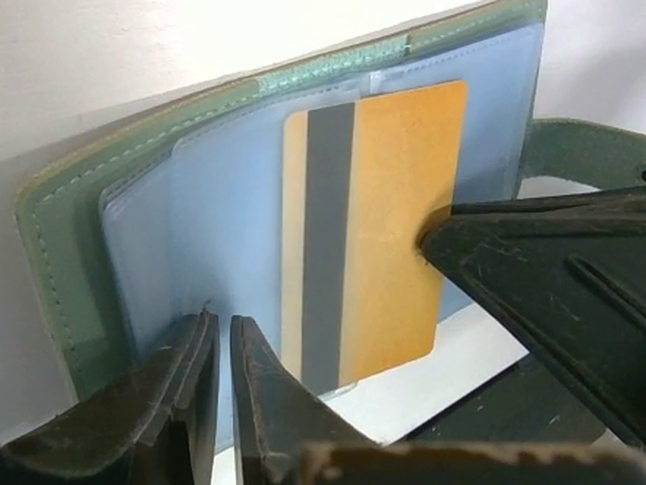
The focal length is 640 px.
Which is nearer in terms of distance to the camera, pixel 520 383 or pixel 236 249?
pixel 236 249

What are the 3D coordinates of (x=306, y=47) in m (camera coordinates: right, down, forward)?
(-0.004, -0.042, 0.140)

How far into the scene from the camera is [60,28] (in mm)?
102

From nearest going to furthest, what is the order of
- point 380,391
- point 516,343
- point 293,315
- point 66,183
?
point 66,183
point 293,315
point 380,391
point 516,343

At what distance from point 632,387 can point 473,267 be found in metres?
0.048

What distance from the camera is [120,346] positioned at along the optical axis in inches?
5.29

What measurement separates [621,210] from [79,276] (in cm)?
13.2

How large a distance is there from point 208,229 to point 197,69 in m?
0.034

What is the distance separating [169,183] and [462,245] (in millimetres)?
84

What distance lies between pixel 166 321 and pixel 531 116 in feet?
0.438

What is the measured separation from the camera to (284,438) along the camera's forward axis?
76 millimetres

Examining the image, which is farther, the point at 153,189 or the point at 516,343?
the point at 516,343

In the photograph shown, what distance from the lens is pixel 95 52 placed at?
0.353 feet

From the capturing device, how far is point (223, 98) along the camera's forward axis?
128 millimetres

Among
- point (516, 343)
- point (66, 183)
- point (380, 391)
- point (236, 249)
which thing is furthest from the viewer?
point (516, 343)

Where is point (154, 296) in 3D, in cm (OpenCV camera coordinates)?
(-3.7, 1.2, 13.4)

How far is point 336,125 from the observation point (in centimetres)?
14.9

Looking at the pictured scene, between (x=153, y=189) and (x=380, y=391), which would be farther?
(x=380, y=391)

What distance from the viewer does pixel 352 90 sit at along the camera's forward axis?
0.150 meters

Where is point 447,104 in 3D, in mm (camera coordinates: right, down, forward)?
(31, -35, 169)

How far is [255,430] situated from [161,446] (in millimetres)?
15

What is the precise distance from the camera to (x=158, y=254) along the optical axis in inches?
5.16

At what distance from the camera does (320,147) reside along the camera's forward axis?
0.489 feet
